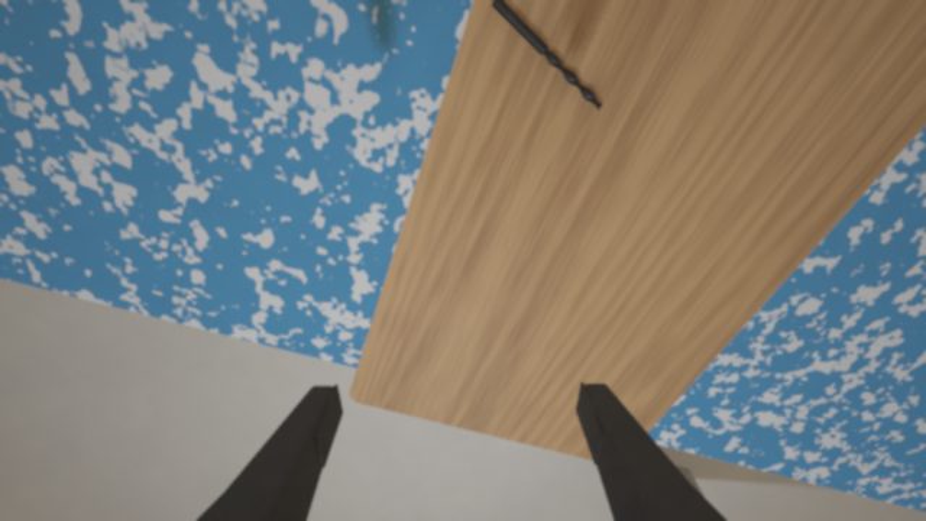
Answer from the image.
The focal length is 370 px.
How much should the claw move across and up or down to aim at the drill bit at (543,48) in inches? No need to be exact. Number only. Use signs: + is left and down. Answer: -2, -4
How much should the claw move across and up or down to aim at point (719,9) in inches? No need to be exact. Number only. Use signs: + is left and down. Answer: -5, -5
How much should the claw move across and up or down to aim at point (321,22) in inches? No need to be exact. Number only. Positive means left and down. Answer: 2, -4
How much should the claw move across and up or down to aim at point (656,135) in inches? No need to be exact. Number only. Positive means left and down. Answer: -4, -2
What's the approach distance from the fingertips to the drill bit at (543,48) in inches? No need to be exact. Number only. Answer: 4
